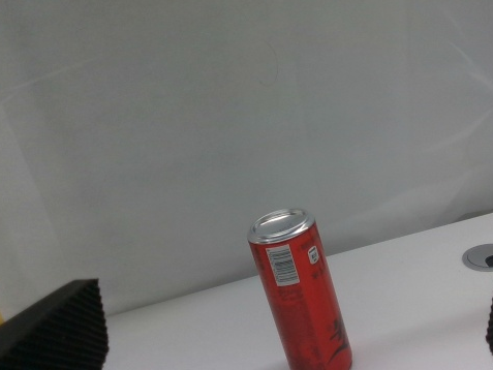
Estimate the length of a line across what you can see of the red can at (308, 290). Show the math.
Real span ≈ 5.0 cm
Endpoints: (269, 302), (331, 284)
Apparent span = √((331 − 269)² + (302 − 284)²) = 65 px
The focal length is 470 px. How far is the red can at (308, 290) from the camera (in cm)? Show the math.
Distance from the camera = focal length × real span ÷ apparent span = 470 × 5.0 ÷ 65 = 36.2 cm
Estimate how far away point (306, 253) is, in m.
0.34
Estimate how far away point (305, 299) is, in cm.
34.8
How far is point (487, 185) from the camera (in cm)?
62.6
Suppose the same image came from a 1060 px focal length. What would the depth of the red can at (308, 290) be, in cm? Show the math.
Distance from the camera = focal length × real span ÷ apparent span = 1060 × 5.0 ÷ 65 = 81.5 cm
